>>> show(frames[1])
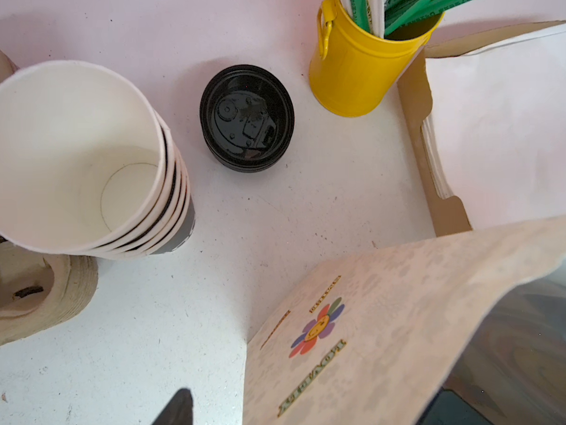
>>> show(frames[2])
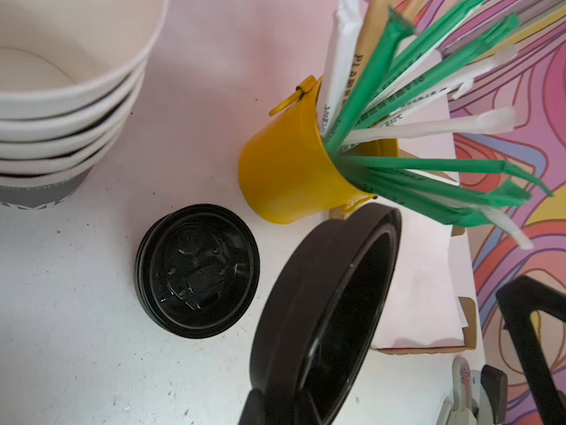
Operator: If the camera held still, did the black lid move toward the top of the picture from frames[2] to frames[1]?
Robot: yes
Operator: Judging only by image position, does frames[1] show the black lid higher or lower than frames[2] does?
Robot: higher
